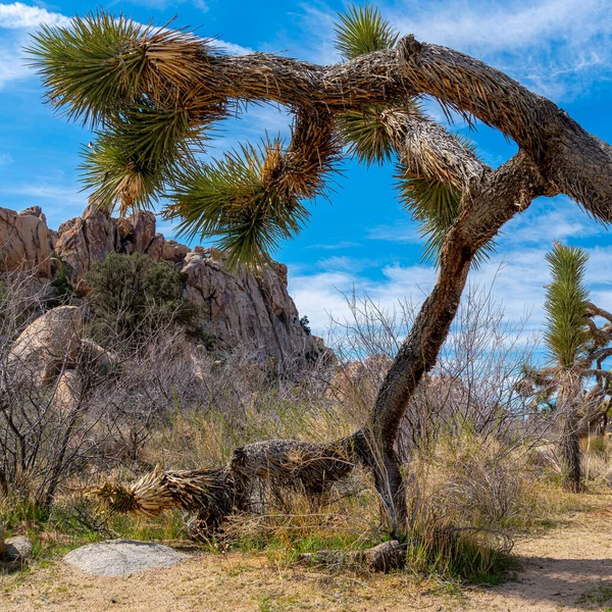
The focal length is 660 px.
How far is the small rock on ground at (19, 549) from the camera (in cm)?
567.6
